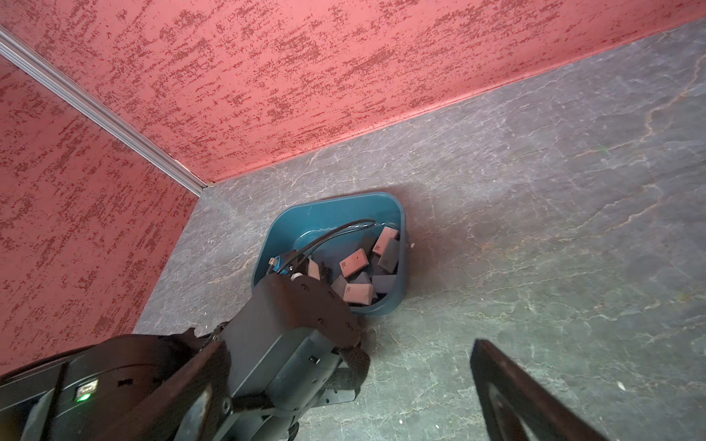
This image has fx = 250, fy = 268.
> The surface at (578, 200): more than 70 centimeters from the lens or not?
no
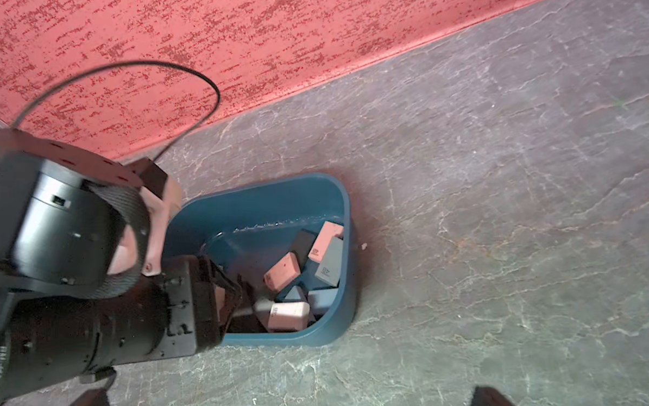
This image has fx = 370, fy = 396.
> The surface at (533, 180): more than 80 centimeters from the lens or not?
no
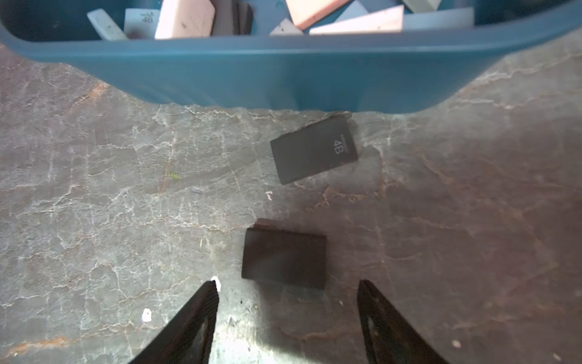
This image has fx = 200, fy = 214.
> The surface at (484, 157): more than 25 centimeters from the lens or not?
no
